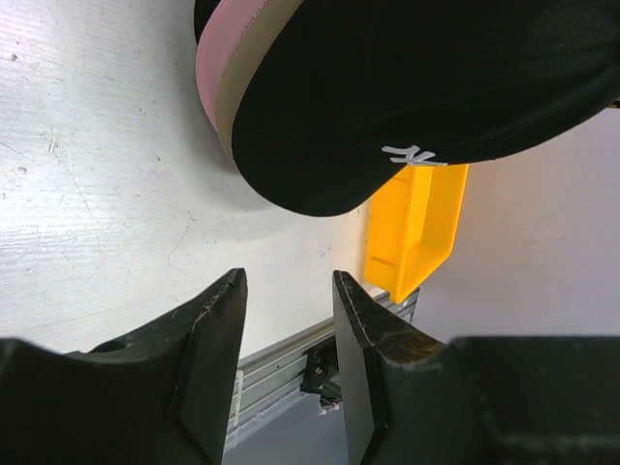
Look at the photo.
For this image, determine the depth of the spot at (571, 326). In centimetres, please.
Answer: 66.0 cm
What's the z-distance of the spot at (325, 272) from the camera, in centimetres?
Answer: 49.3 cm
How far away does the spot at (139, 232) sit from the point where this was shot, in centimetres?
Answer: 26.7 cm
Straight-line distance, the spot at (139, 232) to the spot at (325, 272), in centimetres?
Answer: 27.4 cm
Guess how far the spot at (171, 400) is from the lens. In centimetres, please.
Answer: 6.6 cm
More than 80 cm between the camera and the spot at (390, 263)? True or false?
Answer: false
